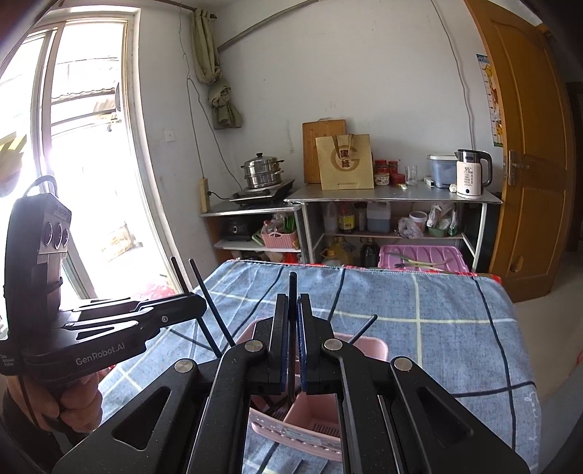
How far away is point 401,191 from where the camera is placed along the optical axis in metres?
1.06

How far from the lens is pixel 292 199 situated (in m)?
1.20

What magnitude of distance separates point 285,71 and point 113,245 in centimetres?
369.1

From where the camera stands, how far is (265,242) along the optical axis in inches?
54.75

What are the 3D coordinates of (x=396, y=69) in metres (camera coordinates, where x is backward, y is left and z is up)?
(-0.988, -0.689, 1.130)

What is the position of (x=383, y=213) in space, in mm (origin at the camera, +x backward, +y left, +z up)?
(-1336, -595, 198)

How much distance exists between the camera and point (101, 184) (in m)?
2.64

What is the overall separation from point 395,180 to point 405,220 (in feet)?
0.88

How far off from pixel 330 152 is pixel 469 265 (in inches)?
41.57

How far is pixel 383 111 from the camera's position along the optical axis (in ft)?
3.83

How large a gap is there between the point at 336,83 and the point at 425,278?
1382 millimetres

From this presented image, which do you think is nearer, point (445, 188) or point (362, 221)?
point (445, 188)

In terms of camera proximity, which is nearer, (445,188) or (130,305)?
(130,305)

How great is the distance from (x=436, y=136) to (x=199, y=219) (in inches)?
66.45

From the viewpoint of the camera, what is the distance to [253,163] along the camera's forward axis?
1.33 meters

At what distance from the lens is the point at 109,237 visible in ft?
9.54

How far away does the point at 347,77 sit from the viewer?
1146 millimetres

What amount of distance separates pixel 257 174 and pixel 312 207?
0.41 metres

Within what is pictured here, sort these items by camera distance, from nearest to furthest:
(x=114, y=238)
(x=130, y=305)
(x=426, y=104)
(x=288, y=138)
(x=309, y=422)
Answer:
(x=130, y=305), (x=309, y=422), (x=426, y=104), (x=288, y=138), (x=114, y=238)

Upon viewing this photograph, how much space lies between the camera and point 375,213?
1.36 m

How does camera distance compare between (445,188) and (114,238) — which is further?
(114,238)

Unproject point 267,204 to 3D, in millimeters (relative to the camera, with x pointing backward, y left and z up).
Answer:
(-1292, 132, 234)

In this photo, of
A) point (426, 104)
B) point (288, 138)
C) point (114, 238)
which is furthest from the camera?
point (114, 238)
